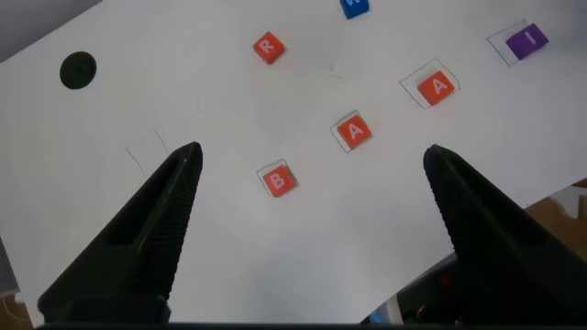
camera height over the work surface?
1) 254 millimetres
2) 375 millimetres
2)
